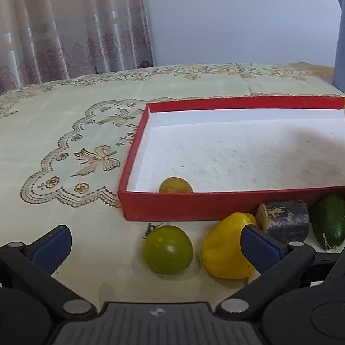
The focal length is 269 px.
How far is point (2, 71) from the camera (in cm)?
80.5
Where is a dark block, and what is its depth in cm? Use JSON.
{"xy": [288, 220], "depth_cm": 17.0}
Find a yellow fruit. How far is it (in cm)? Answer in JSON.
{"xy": [225, 247], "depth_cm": 16.1}
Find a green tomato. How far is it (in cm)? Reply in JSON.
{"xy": [168, 249], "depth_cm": 17.1}
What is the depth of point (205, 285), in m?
0.168
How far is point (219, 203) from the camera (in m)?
0.203
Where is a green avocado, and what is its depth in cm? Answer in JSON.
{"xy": [330, 224], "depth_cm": 16.7}
